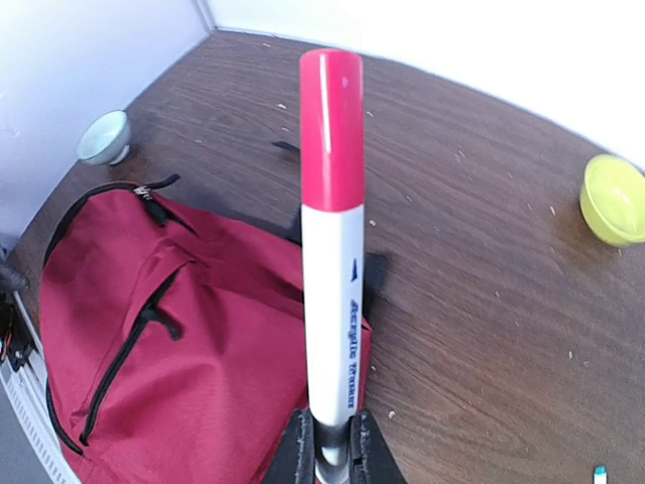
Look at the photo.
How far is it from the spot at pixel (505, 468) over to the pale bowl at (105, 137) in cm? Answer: ~75 cm
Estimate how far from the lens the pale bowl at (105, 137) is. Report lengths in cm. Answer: ~51 cm
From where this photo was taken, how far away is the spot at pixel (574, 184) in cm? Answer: ~36 cm
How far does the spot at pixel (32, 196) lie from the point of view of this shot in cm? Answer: ~53 cm
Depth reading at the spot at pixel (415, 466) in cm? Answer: ~26 cm
